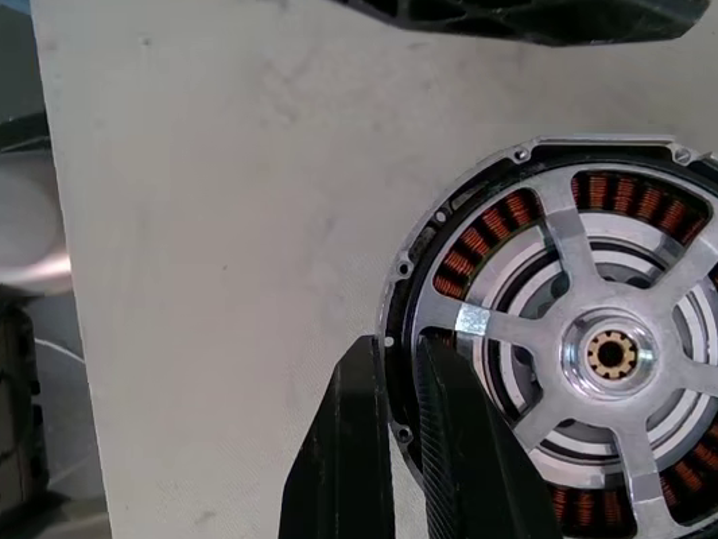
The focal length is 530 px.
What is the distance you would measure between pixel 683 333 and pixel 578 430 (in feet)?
0.08

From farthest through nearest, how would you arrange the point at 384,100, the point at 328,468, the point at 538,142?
the point at 384,100, the point at 538,142, the point at 328,468

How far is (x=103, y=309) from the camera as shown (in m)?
0.17

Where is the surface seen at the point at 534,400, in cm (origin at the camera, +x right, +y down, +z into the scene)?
(3.1, 2.3, 9.5)

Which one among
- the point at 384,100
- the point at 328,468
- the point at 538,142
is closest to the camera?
the point at 328,468

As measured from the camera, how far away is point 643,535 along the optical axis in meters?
0.09

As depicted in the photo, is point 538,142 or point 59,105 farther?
point 59,105

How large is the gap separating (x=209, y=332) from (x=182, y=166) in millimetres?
54

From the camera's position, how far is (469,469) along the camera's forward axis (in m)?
0.07

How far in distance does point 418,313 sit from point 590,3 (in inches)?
2.15

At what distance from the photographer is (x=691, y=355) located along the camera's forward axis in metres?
0.10

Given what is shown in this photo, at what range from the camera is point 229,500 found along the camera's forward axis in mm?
166

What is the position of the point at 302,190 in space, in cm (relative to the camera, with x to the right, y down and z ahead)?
(-1.7, -2.4, 16.3)

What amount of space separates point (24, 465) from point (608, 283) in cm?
36.8

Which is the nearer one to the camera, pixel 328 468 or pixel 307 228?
pixel 328 468

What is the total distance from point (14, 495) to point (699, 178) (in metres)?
0.39

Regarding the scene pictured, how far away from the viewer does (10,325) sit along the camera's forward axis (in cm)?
33.4

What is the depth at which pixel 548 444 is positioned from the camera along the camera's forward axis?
0.312 ft

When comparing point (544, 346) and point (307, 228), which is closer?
point (544, 346)

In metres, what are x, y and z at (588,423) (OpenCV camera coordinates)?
(0.040, 0.027, 0.092)

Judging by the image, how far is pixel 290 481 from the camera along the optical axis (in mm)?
68

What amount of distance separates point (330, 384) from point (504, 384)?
0.03m

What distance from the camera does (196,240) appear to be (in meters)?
0.17
